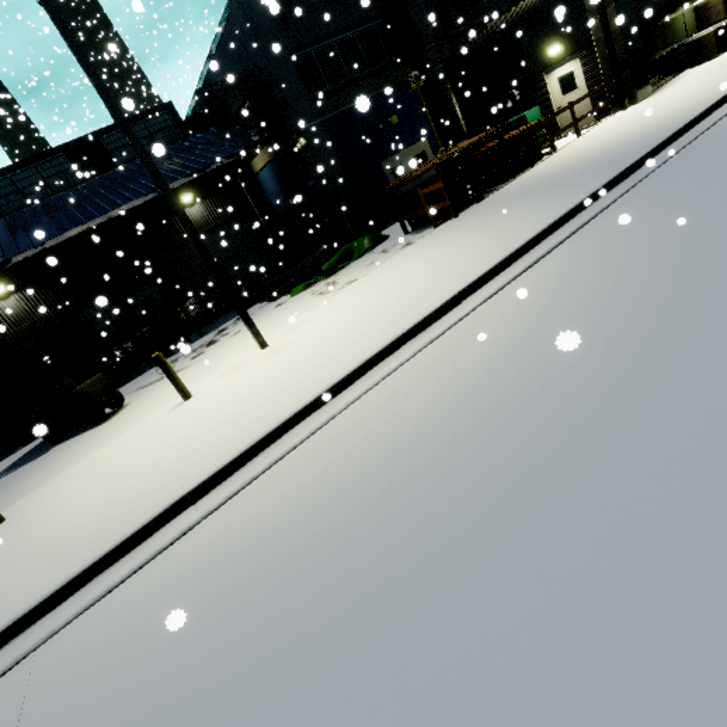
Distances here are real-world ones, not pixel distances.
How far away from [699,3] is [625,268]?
18440mm

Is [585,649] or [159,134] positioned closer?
[585,649]

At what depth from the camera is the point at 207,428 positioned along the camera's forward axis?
24.2 ft

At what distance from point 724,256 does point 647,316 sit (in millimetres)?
1269

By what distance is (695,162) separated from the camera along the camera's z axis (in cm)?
828

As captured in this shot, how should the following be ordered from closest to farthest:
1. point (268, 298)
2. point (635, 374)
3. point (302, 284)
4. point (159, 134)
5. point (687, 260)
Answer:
point (635, 374) < point (687, 260) < point (302, 284) < point (268, 298) < point (159, 134)

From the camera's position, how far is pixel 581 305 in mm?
5518

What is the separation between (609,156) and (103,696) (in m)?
13.2

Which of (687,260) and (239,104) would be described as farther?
(239,104)

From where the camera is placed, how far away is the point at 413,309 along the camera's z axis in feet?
25.3

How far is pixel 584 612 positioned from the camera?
2409mm

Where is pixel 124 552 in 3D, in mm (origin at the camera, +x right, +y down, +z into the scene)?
(-2864, 2264, 5287)

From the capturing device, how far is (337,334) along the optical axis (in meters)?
8.59

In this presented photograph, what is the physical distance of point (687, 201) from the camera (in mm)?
6854

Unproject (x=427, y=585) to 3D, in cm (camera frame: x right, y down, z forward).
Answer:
(43, 152, 302)

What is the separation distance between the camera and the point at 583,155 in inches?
496

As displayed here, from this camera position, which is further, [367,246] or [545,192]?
[367,246]

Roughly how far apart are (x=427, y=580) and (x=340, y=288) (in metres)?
11.1

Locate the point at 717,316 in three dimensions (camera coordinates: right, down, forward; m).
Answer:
(3.21, -0.42, 4.10)

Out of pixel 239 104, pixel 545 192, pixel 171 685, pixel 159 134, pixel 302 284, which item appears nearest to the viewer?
pixel 171 685

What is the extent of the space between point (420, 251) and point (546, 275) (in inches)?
204

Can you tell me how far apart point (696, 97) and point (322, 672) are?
15.6m

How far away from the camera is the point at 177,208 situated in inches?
369
